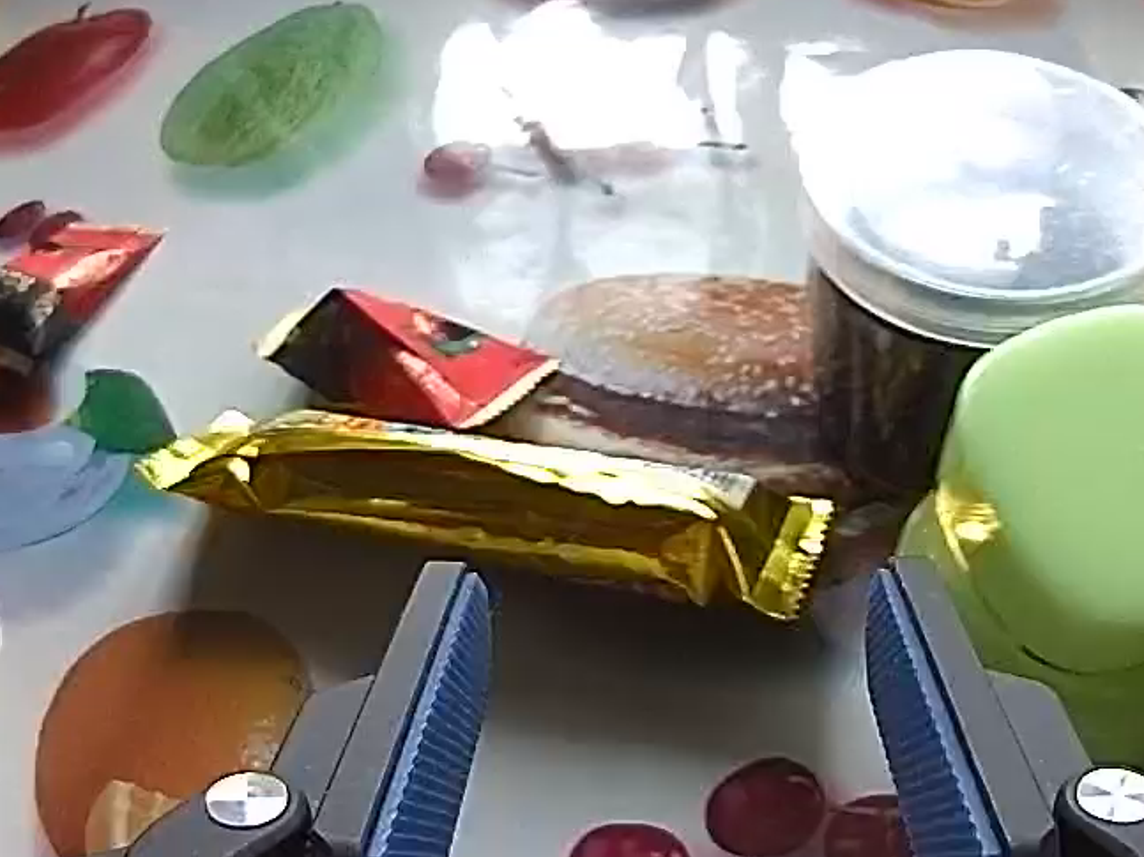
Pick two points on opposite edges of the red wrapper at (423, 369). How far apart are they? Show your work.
Actual size ≈ 5.5 cm
Edges: (277, 326), (520, 399)
Size in the image = √((520 − 277)² + (399 − 326)²) = 254 px
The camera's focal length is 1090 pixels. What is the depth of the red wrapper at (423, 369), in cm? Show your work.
Depth = focal length × actual size / size in the image = 1090 × 5.5 / 254 = 23.6 cm
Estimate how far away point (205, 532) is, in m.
0.216
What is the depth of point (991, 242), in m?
0.170
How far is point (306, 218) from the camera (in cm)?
28.7
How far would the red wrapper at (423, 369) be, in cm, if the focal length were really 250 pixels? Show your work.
Depth = focal length × actual size / size in the image = 250 × 5.5 / 254 = 5.4 cm
